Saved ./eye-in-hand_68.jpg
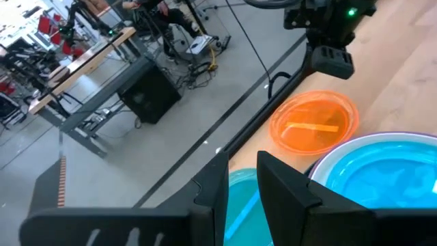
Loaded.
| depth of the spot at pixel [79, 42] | 268 centimetres |
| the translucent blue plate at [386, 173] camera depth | 27 centimetres |
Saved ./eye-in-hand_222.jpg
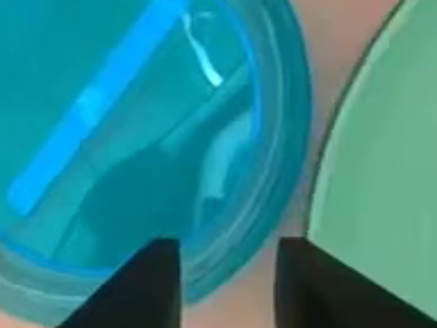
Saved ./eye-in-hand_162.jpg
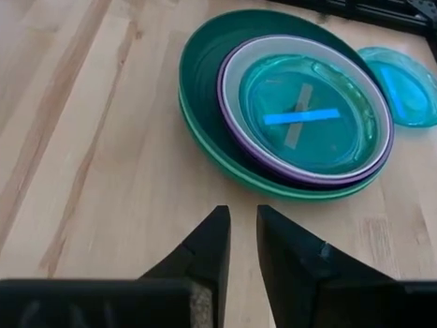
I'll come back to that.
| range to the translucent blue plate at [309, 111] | 34 centimetres |
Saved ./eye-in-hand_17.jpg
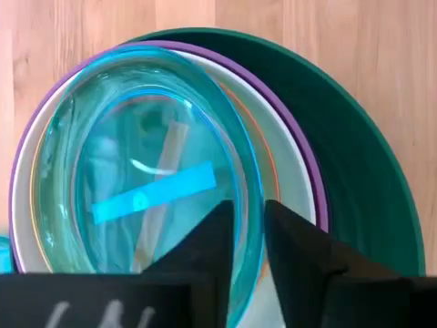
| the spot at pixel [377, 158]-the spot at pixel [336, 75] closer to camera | The spot at pixel [377, 158] |
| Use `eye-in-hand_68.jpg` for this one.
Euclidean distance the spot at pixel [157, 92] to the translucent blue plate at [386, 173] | 239 centimetres |
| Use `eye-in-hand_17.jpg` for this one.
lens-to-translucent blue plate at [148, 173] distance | 18 centimetres |
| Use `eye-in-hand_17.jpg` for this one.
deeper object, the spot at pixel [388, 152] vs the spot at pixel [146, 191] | The spot at pixel [146, 191] |
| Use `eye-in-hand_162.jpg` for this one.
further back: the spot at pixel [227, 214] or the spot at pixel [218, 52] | The spot at pixel [218, 52] |
